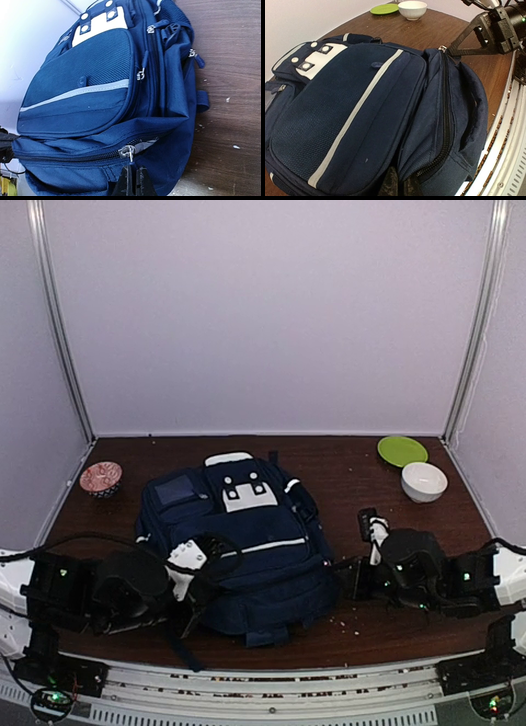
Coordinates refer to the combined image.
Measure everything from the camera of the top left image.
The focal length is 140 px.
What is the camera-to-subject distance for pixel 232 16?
0.662 feet

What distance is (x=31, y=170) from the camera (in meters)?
0.13

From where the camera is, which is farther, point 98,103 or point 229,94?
point 229,94

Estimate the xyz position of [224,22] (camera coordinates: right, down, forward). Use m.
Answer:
(0.188, -0.153, 0.211)

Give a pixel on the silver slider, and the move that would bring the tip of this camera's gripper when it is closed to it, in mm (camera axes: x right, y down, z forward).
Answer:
(126, 152), offset (-6, -13, 7)

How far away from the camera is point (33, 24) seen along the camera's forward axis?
522 mm

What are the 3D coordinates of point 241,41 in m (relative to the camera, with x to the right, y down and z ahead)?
(0.193, -0.098, 0.179)

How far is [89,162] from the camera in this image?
0.11m

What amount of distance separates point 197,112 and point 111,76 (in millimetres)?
134

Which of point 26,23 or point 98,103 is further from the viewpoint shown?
point 26,23

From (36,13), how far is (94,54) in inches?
27.62

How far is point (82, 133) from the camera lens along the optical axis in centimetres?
12.5

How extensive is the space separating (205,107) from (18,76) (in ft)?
2.47

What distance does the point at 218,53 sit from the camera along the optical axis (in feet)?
0.66

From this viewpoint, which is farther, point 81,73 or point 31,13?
point 31,13

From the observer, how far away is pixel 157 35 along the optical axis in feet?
0.57

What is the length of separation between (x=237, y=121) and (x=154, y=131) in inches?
5.17

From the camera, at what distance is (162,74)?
15.3 cm
